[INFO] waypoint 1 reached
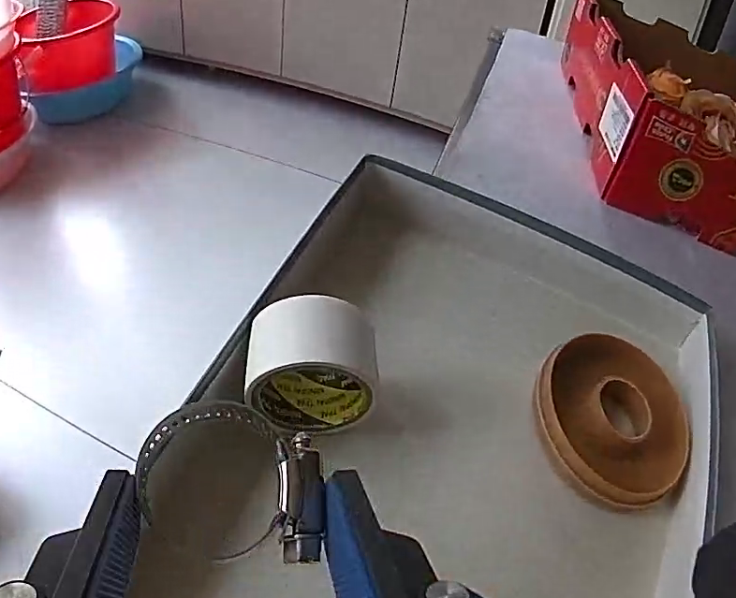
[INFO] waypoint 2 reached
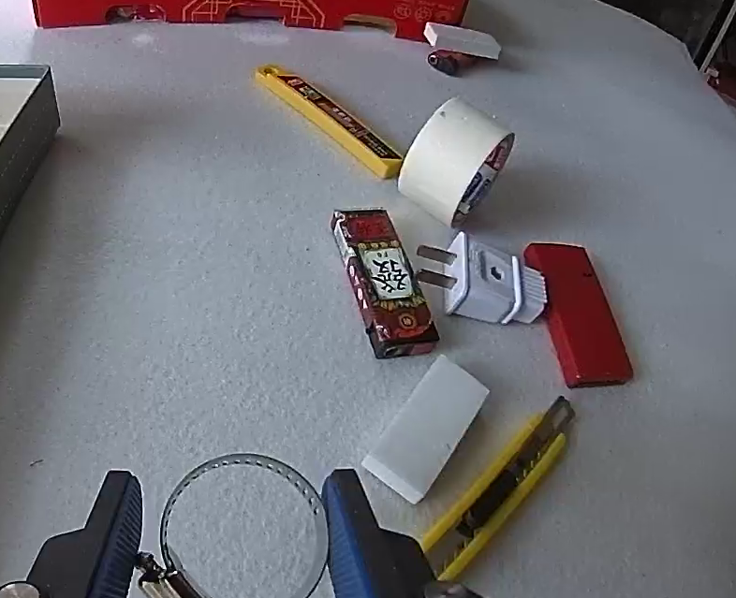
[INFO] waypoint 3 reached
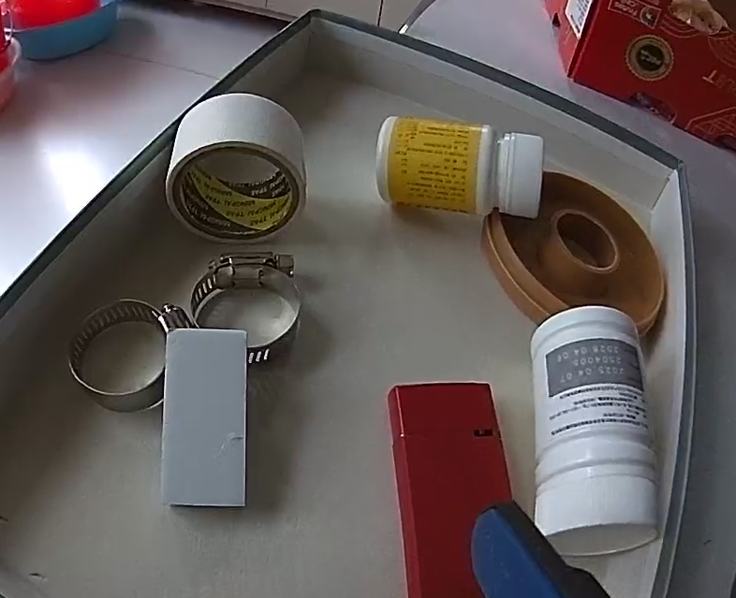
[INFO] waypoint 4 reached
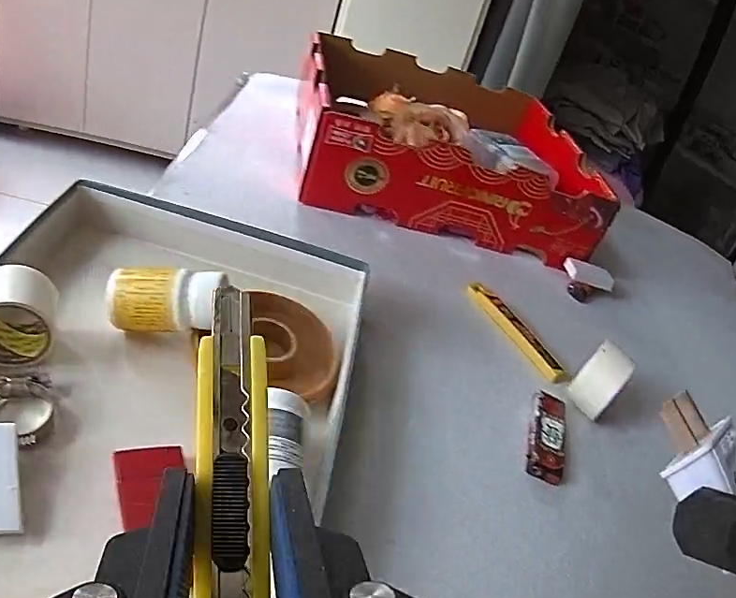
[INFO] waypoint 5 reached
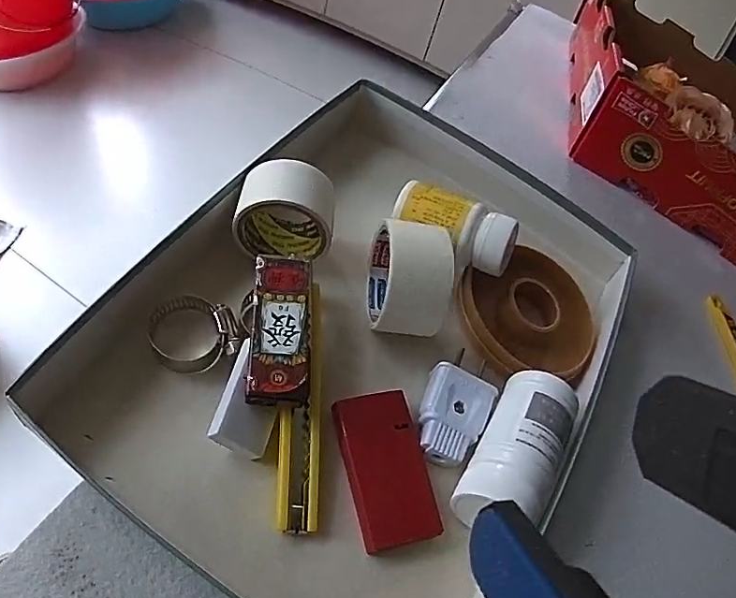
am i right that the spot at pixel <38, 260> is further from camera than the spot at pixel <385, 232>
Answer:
Yes.
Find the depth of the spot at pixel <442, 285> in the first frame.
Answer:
285 mm.
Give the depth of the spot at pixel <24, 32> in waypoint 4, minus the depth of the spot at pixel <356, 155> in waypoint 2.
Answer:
877 mm.
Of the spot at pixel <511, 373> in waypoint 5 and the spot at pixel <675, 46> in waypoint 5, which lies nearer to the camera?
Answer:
The spot at pixel <511, 373> in waypoint 5.
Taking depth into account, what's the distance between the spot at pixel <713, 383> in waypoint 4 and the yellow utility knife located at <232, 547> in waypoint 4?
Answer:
551 mm.
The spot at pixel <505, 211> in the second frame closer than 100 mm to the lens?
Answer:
No.
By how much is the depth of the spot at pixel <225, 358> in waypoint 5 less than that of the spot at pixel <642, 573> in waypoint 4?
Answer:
53 mm.
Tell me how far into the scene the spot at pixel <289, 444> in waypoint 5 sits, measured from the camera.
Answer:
226 mm.
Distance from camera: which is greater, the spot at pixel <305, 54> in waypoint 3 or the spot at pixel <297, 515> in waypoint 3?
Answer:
The spot at pixel <305, 54> in waypoint 3.
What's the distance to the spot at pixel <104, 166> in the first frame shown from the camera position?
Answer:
1145 mm.
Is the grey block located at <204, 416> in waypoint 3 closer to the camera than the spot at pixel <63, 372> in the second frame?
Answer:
Yes.
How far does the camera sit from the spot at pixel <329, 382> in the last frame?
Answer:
260 mm.
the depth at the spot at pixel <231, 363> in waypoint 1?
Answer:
199 mm.
